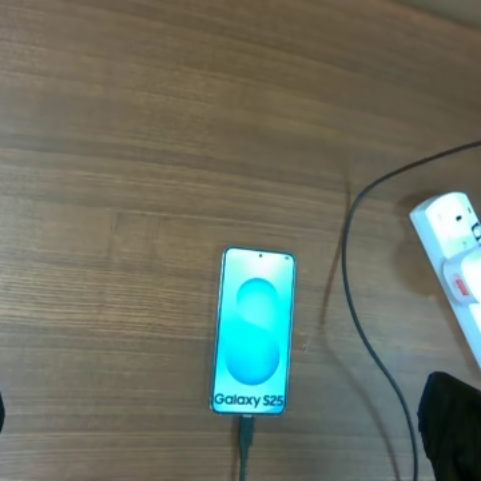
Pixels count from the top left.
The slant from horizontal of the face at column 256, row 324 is 2 deg.
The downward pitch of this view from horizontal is 70 deg.
